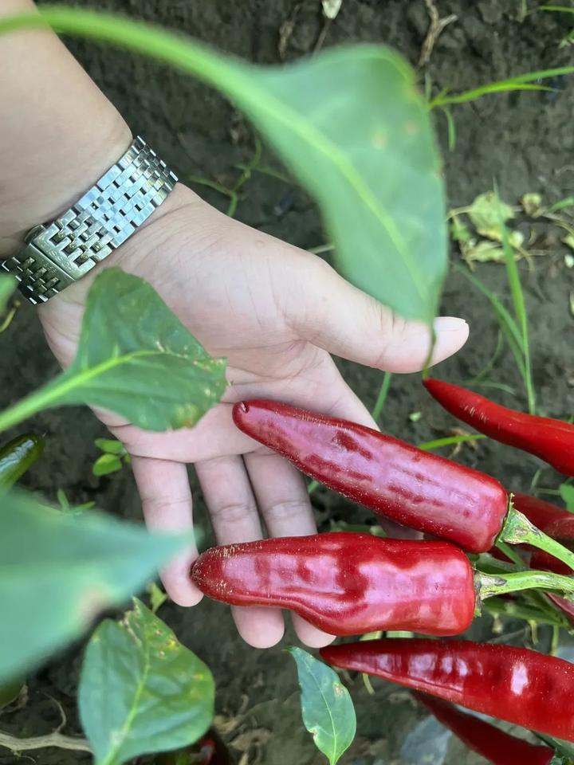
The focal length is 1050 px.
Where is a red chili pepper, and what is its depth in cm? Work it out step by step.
Location: (347, 580)
Endpoints: (191, 568), (473, 592)
Span in pixels = sqrt((473 - 191)^2 + (592 - 568)^2) = 283 px
True span: about 11.5 cm
Distance from the camera = focal length * true span / span in pixels = 1050 * 11.5 / 283 = 42.7 cm
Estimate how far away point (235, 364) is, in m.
0.477
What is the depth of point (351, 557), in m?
0.427
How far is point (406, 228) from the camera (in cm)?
25.3
